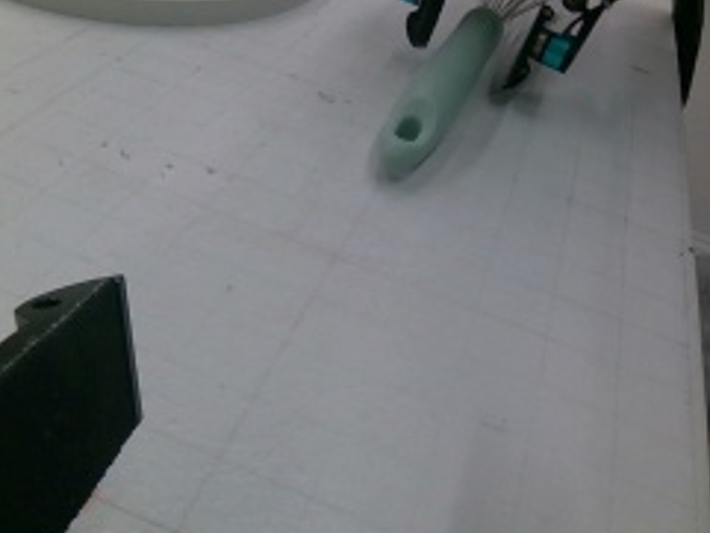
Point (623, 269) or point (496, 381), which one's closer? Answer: point (496, 381)
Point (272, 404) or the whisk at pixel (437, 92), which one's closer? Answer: point (272, 404)
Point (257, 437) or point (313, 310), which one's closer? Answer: point (257, 437)
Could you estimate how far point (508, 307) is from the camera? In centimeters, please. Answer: around 20.5 centimeters
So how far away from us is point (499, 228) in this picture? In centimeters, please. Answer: around 23.3 centimeters
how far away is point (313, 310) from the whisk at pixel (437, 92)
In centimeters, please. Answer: around 11.4 centimeters
